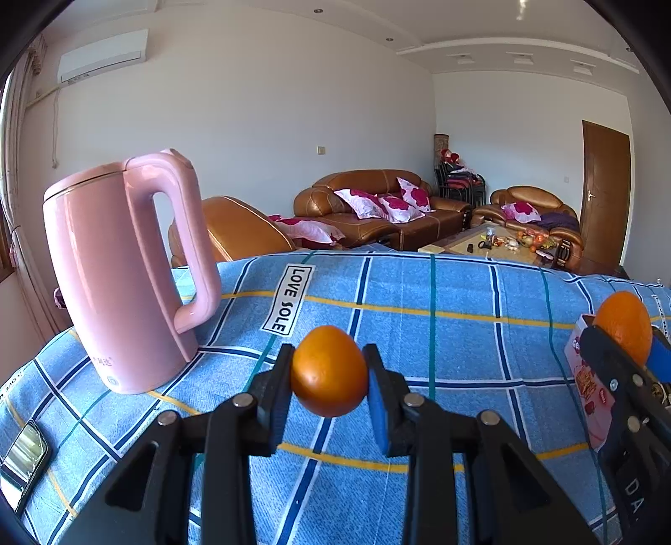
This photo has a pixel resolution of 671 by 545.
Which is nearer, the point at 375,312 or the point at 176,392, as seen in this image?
the point at 176,392

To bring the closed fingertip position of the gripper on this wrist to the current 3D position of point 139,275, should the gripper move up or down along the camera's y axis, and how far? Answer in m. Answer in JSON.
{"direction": "up", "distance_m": 0.044}

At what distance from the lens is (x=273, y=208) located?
2265 millimetres

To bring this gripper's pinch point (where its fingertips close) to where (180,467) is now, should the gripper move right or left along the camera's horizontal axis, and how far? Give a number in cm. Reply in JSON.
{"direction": "left", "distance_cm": 4.1}

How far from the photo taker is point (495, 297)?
9.49 inches

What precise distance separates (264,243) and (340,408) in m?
0.893

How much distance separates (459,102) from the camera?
2967mm

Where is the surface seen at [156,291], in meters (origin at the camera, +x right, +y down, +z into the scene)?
(-0.155, 0.005, 0.196)

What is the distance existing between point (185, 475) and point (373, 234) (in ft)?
6.121

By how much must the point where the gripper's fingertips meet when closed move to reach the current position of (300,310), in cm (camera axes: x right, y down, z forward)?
(-2.8, -0.9, 13.8)

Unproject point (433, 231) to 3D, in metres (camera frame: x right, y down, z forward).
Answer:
(1.019, -0.536, 2.292)

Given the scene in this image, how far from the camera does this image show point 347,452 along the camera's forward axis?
14.9 centimetres

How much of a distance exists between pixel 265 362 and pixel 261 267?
0.135 metres

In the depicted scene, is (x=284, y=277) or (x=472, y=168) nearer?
(x=284, y=277)

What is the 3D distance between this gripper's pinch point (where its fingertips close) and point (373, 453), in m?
0.085

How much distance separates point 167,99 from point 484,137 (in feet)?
13.541

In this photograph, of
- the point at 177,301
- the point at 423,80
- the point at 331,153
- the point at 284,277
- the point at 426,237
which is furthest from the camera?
the point at 423,80

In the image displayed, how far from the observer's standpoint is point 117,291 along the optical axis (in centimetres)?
16.2

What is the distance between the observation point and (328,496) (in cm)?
11.8

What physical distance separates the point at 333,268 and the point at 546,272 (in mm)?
282

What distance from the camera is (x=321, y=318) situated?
0.259 meters

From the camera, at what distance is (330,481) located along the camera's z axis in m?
0.129

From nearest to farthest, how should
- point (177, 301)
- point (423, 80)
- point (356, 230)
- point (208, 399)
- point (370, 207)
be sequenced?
point (208, 399), point (177, 301), point (356, 230), point (370, 207), point (423, 80)

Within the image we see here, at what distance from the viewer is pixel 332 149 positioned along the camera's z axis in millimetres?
2440

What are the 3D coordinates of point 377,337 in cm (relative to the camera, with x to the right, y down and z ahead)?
(4.7, 4.8, 24.0)

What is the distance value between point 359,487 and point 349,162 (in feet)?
9.652

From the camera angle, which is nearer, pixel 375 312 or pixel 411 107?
pixel 375 312
